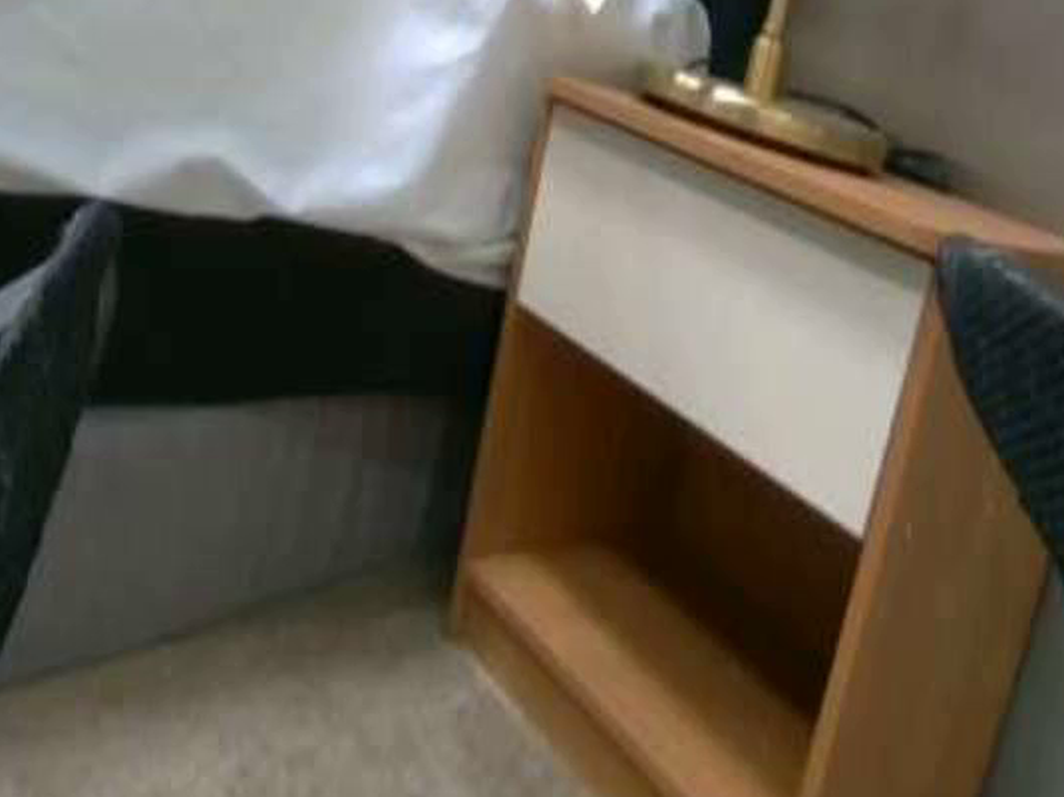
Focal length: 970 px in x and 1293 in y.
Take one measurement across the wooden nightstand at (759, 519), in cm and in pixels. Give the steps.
True size ≈ 46.9 cm
Edges: (483, 443), (1037, 596)
Apparent size = sqrt((1037 - 483)^2 + (596 - 443)^2) = 575 px
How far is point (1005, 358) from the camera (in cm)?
10.9
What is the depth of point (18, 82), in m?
0.621
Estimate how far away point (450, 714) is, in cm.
84.1
